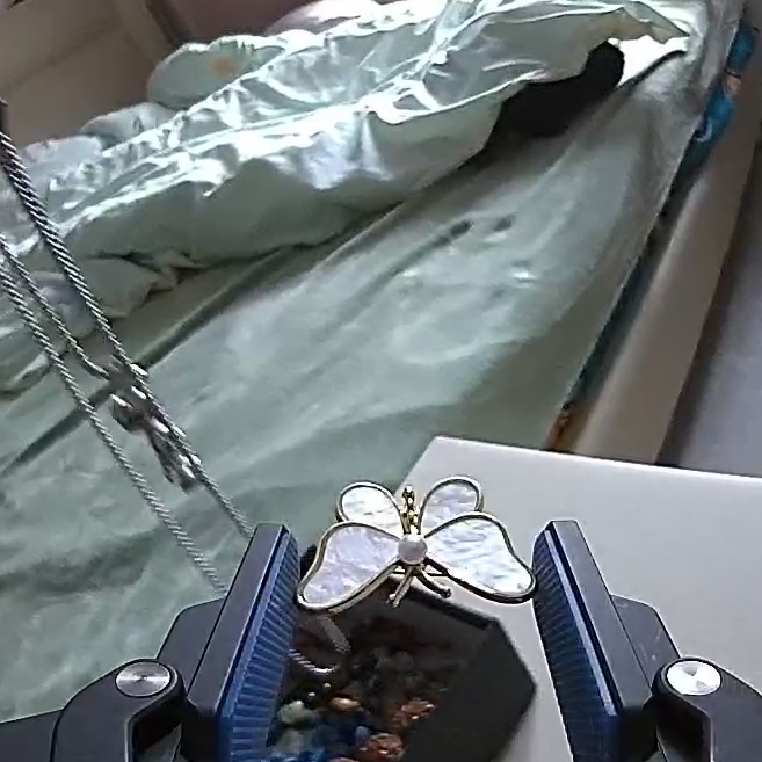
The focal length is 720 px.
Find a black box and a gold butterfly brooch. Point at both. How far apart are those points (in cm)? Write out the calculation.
Black box: at (487, 697), depth ~ 24.6 cm
Gold butterfly brooch: at (435, 539), depth ~ 12.8 cm
Gap in the image plane ~ 9.6 cm
Depth gap = 24.6 - 12.8 = 11.8 cm
Distance = sqrt(gap in the image plane**2 + depth gap**2) = sqrt(9.6**2 + 11.8**2) = 15.2 cm
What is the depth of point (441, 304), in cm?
57.0
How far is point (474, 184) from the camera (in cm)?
73.3
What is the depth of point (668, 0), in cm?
106.2
